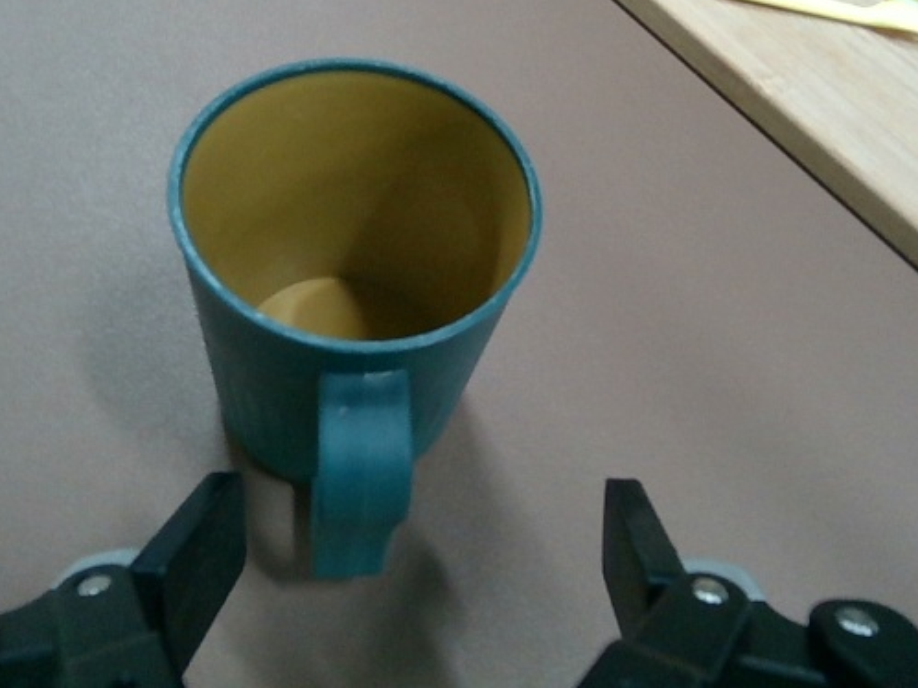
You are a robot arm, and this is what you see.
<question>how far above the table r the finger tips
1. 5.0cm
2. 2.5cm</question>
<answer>1. 5.0cm</answer>
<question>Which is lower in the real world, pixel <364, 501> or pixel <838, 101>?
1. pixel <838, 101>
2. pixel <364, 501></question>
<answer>1. pixel <838, 101></answer>
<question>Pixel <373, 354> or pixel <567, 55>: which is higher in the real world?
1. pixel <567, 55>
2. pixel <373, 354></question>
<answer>2. pixel <373, 354></answer>
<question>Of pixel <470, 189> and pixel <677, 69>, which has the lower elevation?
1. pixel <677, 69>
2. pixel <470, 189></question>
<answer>1. pixel <677, 69></answer>
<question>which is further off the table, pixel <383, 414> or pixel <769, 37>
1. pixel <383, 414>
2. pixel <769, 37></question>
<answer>1. pixel <383, 414></answer>
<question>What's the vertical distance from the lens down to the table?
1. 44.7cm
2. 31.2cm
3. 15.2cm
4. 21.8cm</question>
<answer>4. 21.8cm</answer>
